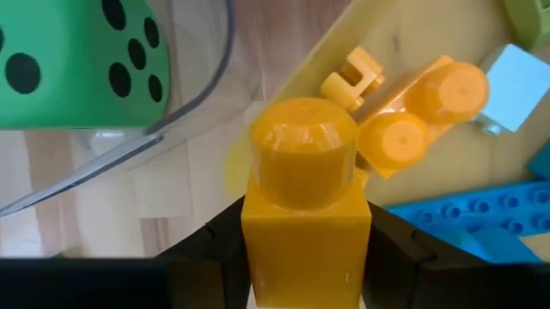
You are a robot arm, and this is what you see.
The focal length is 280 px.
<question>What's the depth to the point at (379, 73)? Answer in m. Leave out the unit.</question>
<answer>0.150</answer>
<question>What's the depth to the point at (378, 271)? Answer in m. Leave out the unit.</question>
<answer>0.076</answer>
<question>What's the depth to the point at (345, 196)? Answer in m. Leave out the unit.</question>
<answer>0.075</answer>
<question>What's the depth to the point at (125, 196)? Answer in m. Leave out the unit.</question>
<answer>0.211</answer>
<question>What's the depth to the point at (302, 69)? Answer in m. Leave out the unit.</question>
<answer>0.120</answer>
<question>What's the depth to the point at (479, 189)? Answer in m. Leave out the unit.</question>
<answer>0.175</answer>
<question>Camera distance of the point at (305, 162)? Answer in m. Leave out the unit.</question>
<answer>0.066</answer>
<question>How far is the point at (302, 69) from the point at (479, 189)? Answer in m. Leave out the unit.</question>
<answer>0.142</answer>
